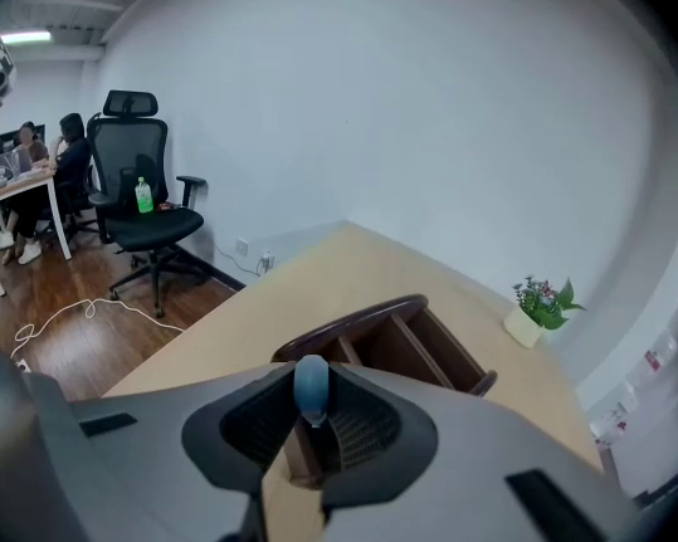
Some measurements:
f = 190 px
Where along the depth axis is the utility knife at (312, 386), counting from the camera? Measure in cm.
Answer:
approximately 9.5 cm
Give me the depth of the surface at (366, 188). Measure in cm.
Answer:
approximately 72.9 cm
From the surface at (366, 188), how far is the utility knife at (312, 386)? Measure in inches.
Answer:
approximately 29.9 in
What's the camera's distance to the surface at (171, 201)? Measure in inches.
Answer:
approximately 39.5 in
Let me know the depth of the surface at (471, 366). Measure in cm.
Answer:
approximately 13.3 cm
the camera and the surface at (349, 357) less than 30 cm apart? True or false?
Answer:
true
